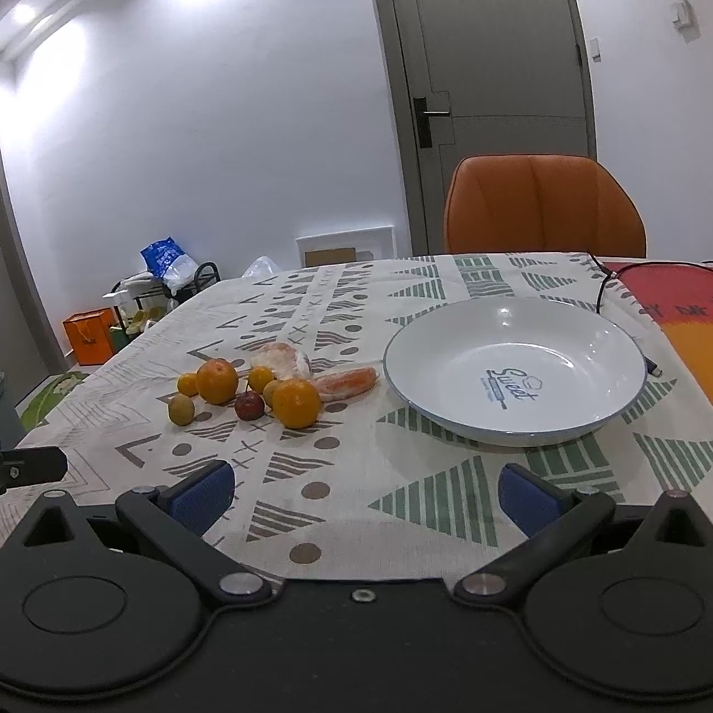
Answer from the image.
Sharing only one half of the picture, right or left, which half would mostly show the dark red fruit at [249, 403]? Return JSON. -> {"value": "left"}
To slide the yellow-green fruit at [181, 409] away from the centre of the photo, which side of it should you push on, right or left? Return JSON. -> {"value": "right"}
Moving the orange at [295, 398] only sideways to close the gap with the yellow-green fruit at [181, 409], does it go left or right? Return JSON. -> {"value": "left"}
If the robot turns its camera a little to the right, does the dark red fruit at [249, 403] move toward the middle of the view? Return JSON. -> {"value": "no"}
